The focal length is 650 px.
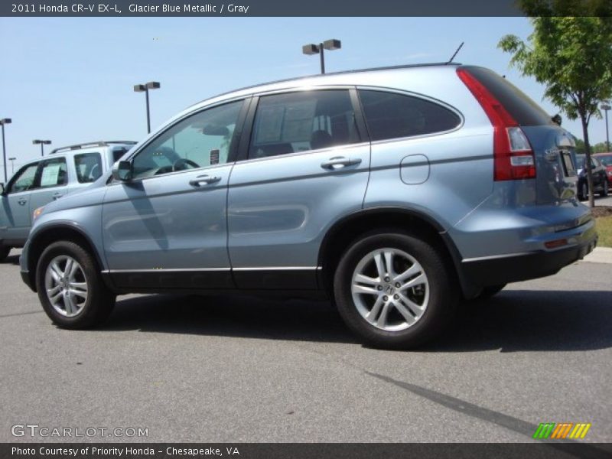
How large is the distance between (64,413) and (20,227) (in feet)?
30.7

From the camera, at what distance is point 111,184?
5.81 m

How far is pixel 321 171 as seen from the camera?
15.3ft

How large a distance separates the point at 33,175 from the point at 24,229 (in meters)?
1.02

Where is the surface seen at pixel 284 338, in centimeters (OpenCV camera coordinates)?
(-17, 88, 524)

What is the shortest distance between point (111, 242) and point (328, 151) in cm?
224

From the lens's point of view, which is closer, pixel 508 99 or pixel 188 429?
pixel 188 429

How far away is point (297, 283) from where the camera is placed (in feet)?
15.8

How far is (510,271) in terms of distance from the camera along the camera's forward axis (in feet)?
13.6

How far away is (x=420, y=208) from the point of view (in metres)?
4.30

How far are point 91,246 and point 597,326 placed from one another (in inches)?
169

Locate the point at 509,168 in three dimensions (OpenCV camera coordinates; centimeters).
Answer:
(130, -39, 413)

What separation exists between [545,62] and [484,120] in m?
10.8

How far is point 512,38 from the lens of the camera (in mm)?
14594

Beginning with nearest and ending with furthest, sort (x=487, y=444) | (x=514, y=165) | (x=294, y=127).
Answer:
(x=487, y=444)
(x=514, y=165)
(x=294, y=127)

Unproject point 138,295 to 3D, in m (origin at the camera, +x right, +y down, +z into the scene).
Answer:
(-1.99, 0.78, 7.68)

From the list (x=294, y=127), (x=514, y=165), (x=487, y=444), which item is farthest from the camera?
(x=294, y=127)

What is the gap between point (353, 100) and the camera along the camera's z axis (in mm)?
4754

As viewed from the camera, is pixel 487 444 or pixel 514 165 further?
pixel 514 165

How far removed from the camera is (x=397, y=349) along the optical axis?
4578mm

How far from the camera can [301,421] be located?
3436mm

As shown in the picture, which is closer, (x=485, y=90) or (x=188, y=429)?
(x=188, y=429)

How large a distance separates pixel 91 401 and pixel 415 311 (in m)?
2.16
